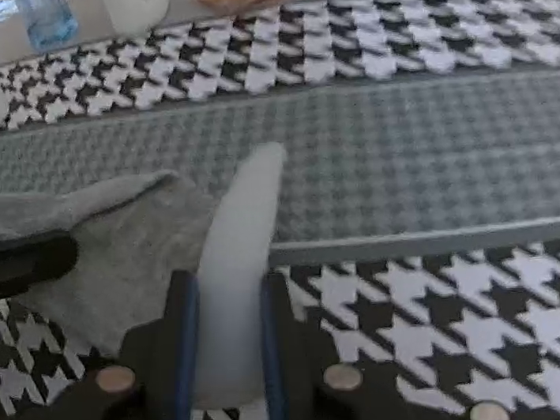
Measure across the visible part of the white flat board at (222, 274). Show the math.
Real size: about 1.8 cm
Endpoints: (197, 272), (264, 278)
Size in pixels = sqrt((264 - 197)^2 + (278 - 272)^2) = 67 px
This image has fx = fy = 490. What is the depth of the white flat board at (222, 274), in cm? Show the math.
Depth = focal length * real size / size in pixels = 490 * 1.8 / 67 = 13.2 cm
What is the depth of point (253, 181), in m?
0.151
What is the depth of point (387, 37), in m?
0.289
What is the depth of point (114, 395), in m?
0.073
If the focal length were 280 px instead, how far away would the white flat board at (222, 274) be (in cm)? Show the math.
Depth = focal length * real size / size in pixels = 280 * 1.8 / 67 = 7.5 cm
